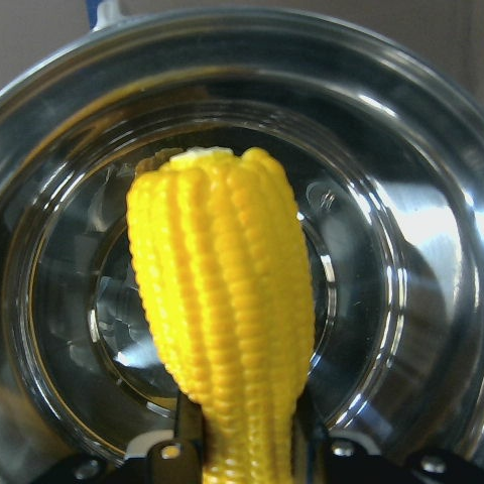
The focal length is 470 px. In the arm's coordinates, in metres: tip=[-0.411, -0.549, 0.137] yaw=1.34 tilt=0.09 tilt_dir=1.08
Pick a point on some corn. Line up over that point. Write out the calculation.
Corn: pixel (219, 254)
Spot straight below the gripper: (241, 410)
Error right in the image ≈ -0.011 m
Error up in the image ≈ 0.060 m
Image right, in the arm's axes = (cos(yaw), sin(yaw)) = (cos(1.34), sin(1.34)) = (0.229, 0.973)
Image up, in the arm's axes = (-sin(yaw), cos(yaw)) = (-0.973, 0.229)
Move = error right × image right + error up × image up = -0.011 × (0.229, 0.973) + 0.060 × (-0.973, 0.229) = (-0.061, 0.003) m
Goal = tip + move = (-0.411, -0.549) + (-0.061, 0.003) = (-0.472, -0.546) m
Length of the move = √((-0.061)² + 0.003²) = 0.061 m
Lined up before moving (within 0.02 m)? 0.061 ≥ 0.02, so no
